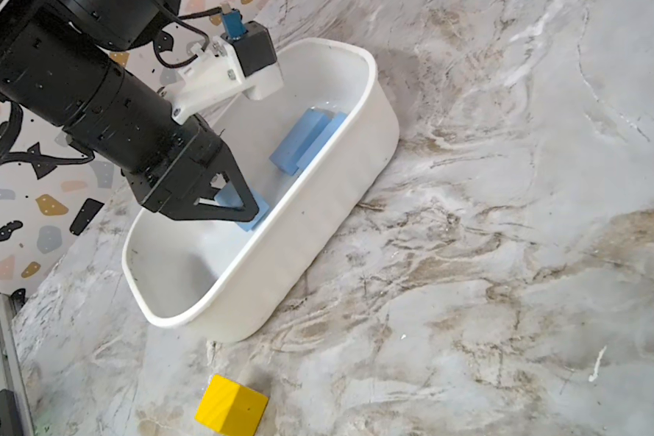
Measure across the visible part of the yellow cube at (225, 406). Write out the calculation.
Physical size ≈ 4.0 cm
Edges: (203, 397), (259, 421)
Size in pixels = √((259 - 203)² + (421 - 397)²) = 61 px
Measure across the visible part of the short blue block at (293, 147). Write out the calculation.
Physical size ≈ 6.4 cm
Edges: (280, 169), (318, 110)
Size in pixels = √((318 - 280)² + (169 - 110)²) = 70 px
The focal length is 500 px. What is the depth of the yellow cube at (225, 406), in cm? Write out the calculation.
Distance = focal length × physical size / size in pixels = 500 × 4.0 / 61 = 32.8 cm
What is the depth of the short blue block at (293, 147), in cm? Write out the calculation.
Distance = focal length × physical size / size in pixels = 500 × 6.4 / 70 = 45.7 cm
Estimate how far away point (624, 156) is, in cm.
29.1
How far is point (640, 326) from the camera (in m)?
0.240
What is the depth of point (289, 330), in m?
0.363
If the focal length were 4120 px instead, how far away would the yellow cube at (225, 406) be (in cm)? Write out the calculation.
Distance = focal length × physical size / size in pixels = 4120 × 4.0 / 61 = 270.2 cm
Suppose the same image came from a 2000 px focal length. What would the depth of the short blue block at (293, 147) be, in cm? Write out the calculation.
Distance = focal length × physical size / size in pixels = 2000 × 6.4 / 70 = 182.9 cm
